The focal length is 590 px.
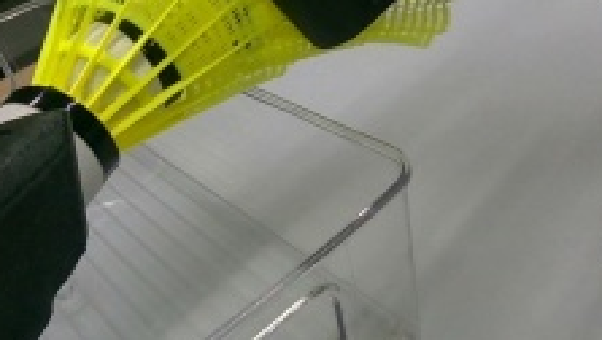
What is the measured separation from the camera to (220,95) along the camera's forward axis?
147 mm

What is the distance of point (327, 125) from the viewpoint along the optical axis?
164 millimetres

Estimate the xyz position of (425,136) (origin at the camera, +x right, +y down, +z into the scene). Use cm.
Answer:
(6.0, -1.6, 28.2)

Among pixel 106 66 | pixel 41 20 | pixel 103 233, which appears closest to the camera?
pixel 106 66

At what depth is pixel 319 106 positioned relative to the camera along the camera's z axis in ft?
1.05

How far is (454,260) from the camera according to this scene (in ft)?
0.72

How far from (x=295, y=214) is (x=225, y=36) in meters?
0.13

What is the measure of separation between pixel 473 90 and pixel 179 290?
179 mm

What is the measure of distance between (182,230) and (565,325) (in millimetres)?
157

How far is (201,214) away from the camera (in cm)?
26.7

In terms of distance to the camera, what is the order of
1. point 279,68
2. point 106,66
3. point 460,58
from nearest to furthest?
point 106,66 < point 279,68 < point 460,58

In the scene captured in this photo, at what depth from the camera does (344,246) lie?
13.1cm

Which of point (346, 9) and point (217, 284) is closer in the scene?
point (346, 9)

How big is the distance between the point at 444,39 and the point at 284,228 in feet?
0.58

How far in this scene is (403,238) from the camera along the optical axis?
153mm

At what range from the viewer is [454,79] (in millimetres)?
317

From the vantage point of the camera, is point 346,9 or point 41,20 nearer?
point 346,9

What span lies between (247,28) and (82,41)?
3.8 cm

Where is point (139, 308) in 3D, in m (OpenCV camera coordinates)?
(-0.063, 0.054, 0.229)

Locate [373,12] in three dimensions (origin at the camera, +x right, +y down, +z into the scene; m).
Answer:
(0.018, -0.040, 0.147)

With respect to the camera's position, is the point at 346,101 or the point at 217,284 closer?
the point at 217,284

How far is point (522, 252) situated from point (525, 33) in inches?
6.89

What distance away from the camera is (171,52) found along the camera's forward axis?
0.439 feet
